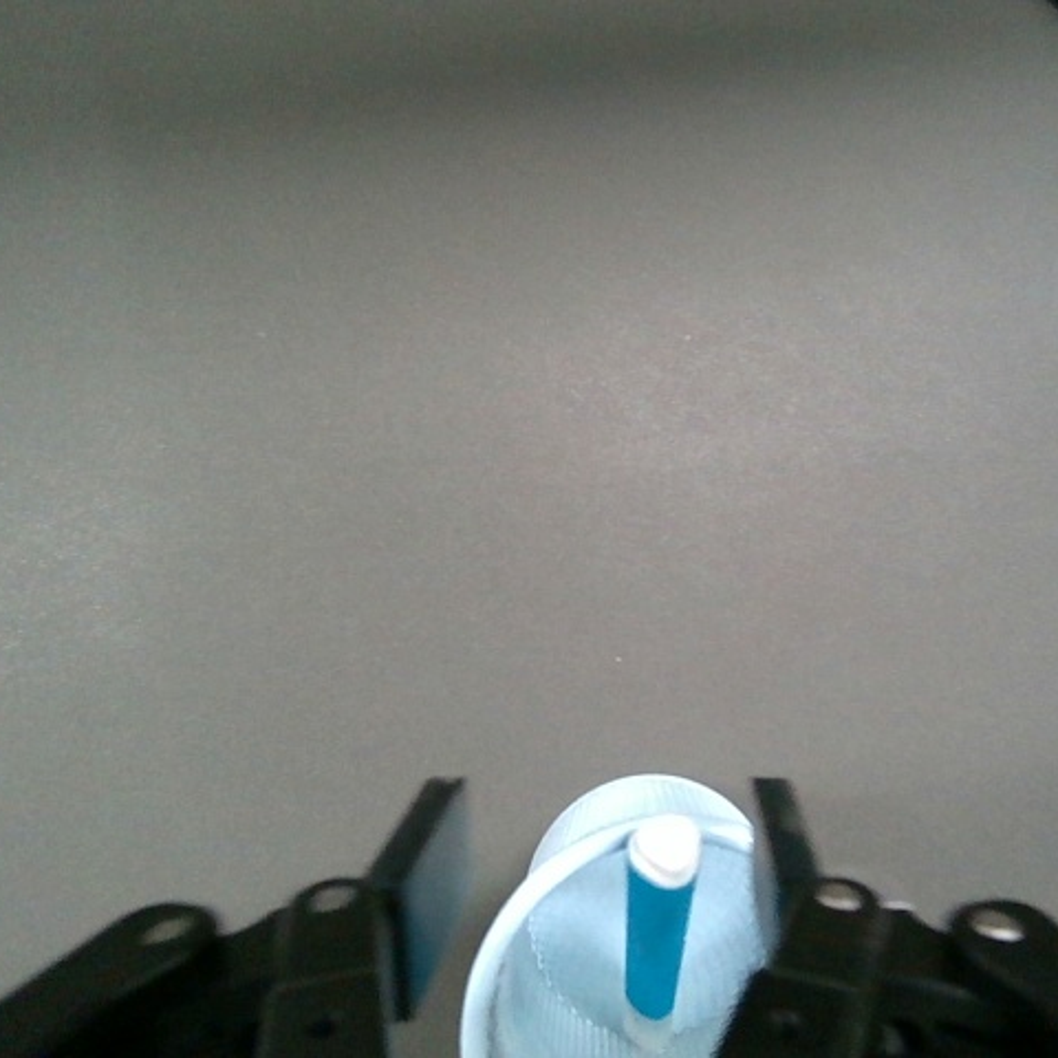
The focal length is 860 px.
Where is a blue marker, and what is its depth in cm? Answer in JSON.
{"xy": [657, 937], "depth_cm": 18.4}
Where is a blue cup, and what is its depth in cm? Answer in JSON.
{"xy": [541, 948], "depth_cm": 24.9}
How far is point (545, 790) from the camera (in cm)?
27.7
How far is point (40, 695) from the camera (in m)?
0.268
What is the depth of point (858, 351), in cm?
31.0
